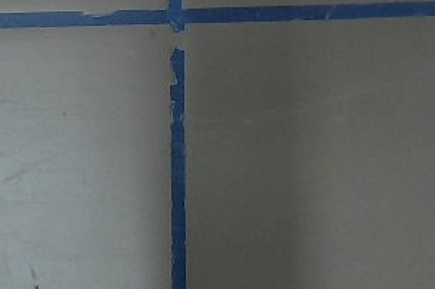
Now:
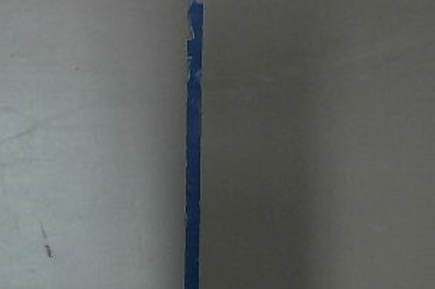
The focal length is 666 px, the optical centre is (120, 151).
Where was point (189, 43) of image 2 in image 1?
[172, 88]
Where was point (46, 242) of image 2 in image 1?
[36, 283]
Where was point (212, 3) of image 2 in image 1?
[193, 50]
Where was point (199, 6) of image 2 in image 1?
[181, 53]
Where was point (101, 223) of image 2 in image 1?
[89, 264]
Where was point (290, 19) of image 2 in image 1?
[268, 64]
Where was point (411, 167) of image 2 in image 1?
[389, 205]
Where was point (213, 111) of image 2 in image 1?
[197, 153]
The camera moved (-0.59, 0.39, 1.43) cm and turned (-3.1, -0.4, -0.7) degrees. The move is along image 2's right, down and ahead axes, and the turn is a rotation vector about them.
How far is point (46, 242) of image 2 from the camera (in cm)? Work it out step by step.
Same point in image 1: (36, 283)
Lens distortion: small
Corrected for the turn = (36, 283) rotated by (3.1, 0.4, 0.7) degrees = (40, 245)
Disparity in x = 40 - 46 = -6 px, too small to triangulate
Depth ≈ 47.8 cm
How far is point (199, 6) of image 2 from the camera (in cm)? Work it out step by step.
Same point in image 1: (181, 53)
Lens distortion: small
Corrected for the turn = (181, 53) rotated by (3.1, 0.4, 0.7) degrees = (188, 17)
Disparity in x = 188 - 199 = -11 px
Pixels from centre = 188 - 120 = 68 px
Depth = (focal length × move right - pixels from centre × move ahead) / disparity = (666 × (-0.59) - 68 × 1.43) / (-11) = (-392.94 - 97.24) / (-11) = -490.18 / (-11) = 44.6 cm
